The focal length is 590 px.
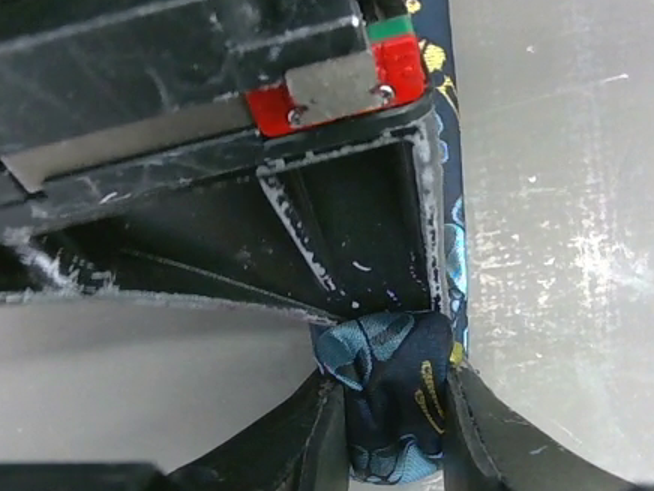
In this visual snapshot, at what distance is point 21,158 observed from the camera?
0.073 m

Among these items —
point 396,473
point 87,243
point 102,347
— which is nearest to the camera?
point 87,243

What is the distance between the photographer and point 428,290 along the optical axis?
0.125 metres

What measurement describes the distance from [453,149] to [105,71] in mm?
100

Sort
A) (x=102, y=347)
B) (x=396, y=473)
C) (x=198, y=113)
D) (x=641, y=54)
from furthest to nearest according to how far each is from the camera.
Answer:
(x=102, y=347) → (x=641, y=54) → (x=396, y=473) → (x=198, y=113)

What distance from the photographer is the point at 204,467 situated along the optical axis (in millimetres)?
78

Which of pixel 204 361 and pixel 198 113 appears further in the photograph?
pixel 204 361

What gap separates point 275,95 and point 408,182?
1.46 inches

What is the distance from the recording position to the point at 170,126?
0.239 ft

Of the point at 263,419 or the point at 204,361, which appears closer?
the point at 263,419

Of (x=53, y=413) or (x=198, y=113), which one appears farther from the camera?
(x=53, y=413)

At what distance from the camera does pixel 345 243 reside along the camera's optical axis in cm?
11.2

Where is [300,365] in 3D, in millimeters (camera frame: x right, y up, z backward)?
(-7, -33, -160)

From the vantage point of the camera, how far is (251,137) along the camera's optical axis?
0.246 ft

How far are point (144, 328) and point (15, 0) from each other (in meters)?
0.114

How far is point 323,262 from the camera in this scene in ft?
0.376

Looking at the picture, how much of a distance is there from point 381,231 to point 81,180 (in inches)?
2.08

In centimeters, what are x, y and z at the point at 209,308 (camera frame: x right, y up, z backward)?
(-3.1, -1.7, -16.2)

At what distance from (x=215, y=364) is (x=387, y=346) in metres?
0.061

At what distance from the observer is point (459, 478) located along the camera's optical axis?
90 millimetres

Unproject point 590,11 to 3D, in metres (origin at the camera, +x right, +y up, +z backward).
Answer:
(0.066, 0.059, -0.145)

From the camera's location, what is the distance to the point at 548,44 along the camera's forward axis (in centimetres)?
14.7

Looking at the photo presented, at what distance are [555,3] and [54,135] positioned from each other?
127 millimetres
